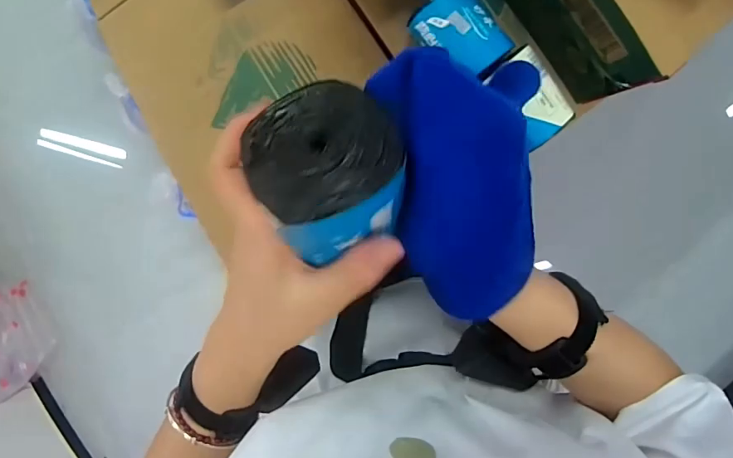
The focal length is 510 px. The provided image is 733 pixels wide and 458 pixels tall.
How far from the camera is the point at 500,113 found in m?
0.235

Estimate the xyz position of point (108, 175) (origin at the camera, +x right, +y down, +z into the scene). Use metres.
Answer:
(-0.830, -0.152, 1.496)

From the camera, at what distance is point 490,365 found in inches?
13.61

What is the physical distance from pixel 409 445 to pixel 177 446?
6.56 inches

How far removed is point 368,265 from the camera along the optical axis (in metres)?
0.249

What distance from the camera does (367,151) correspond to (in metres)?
0.226

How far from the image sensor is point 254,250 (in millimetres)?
271

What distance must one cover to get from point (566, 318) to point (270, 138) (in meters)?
0.209

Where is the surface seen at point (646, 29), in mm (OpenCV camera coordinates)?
(219, -143, 328)

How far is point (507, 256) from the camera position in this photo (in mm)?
264

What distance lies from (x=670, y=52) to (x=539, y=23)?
168mm

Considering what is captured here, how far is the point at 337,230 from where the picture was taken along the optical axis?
0.772 feet

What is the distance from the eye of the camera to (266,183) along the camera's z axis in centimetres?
22.4

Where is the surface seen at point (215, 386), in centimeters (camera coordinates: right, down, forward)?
(-9.3, 10.3, 30.6)

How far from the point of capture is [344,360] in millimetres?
456
